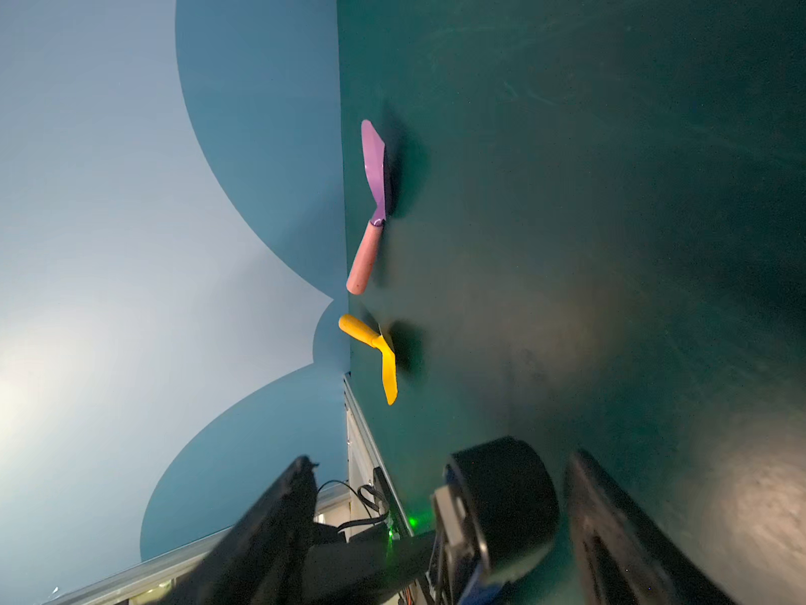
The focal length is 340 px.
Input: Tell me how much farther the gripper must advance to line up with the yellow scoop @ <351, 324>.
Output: 34.5 cm
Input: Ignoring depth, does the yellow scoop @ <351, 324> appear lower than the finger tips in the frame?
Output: no
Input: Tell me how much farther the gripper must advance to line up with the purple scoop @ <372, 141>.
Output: 29.6 cm
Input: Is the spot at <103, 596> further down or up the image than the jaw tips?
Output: down
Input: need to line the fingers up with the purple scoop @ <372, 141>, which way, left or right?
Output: left
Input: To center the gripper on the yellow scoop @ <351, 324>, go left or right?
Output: left
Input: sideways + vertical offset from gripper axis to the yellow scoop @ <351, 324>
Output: left by 11.3 cm; down by 18.9 cm
